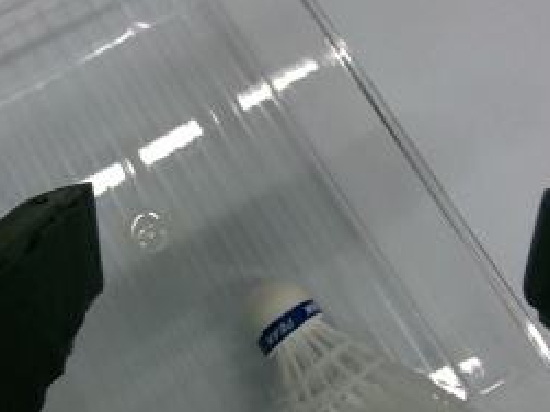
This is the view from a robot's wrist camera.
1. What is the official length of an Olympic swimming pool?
50 metres
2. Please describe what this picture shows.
A white shuttlecock with a blue band lies in a clear plastic container on a pale surface, with dark gripper fingers at the left and right edges.
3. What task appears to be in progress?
Picking or placing a shuttlecock
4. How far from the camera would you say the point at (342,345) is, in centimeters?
about 16.0 centimeters
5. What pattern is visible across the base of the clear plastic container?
The base shows a series of fine parallel ridges.
